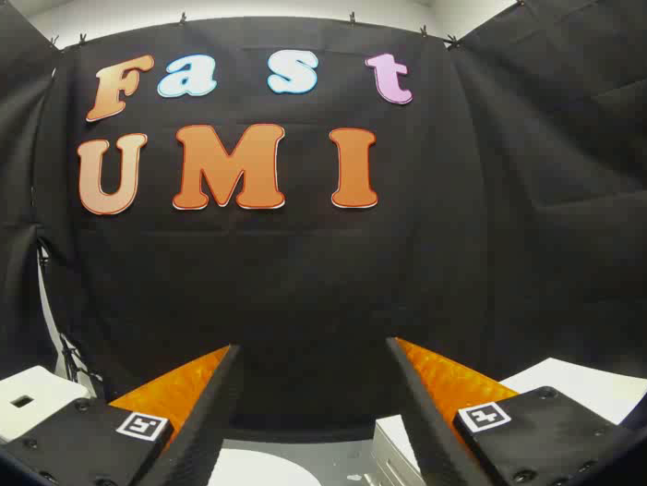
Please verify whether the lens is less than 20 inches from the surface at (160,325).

No.

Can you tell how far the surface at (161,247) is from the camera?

39.2 inches.

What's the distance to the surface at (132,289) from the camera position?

39.5 inches.

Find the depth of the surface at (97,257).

38.5 inches.

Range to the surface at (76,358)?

40.8 inches.

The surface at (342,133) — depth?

42.9 inches.

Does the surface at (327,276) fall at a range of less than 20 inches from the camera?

No.

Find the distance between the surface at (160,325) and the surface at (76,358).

26.9 inches.

